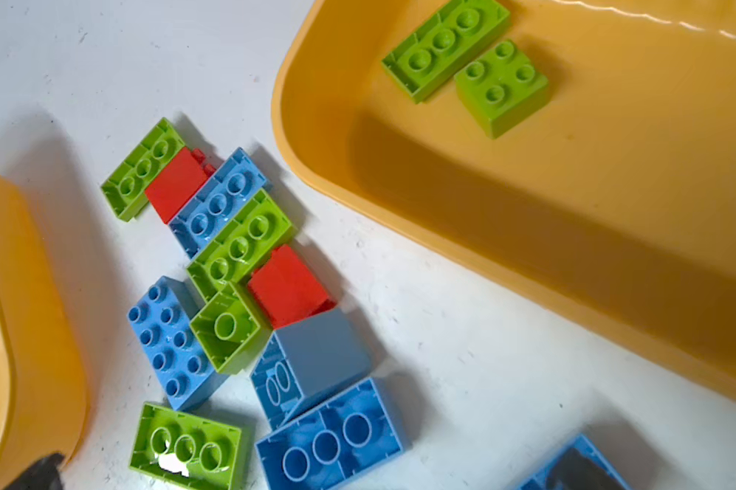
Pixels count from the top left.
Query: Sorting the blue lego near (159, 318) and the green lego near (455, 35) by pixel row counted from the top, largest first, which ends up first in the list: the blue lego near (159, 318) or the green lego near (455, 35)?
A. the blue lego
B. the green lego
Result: A
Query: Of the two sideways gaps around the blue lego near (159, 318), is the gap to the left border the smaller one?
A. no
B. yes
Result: B
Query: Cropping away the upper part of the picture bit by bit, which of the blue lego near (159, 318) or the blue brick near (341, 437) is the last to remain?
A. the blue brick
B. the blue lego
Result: A
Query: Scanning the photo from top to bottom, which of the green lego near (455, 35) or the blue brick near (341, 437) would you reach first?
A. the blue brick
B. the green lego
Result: B
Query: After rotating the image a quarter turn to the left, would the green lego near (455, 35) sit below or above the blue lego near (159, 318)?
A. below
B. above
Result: B
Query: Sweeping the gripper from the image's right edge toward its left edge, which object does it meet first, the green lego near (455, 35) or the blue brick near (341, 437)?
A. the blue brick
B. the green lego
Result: B
